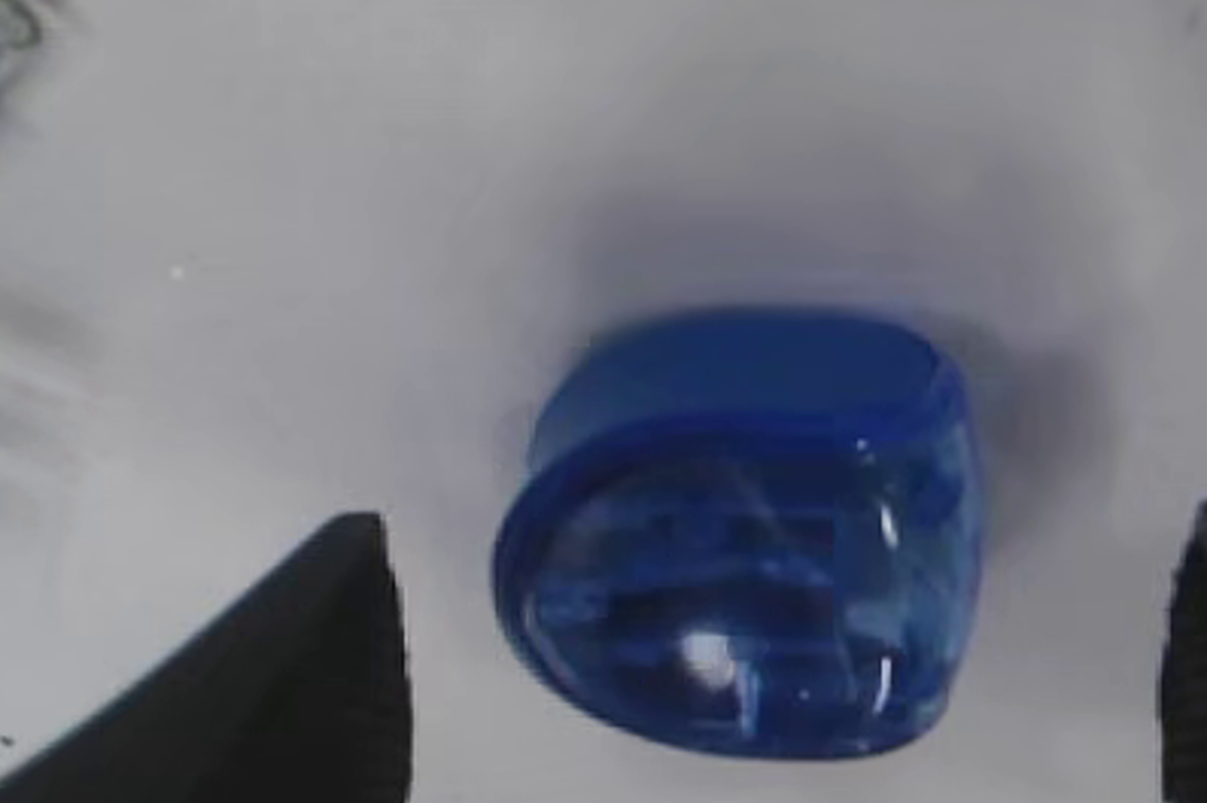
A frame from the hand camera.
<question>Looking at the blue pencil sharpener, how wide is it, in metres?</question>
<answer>About 0.040 meters</answer>
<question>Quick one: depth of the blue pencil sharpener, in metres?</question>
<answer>About 0.122 meters</answer>
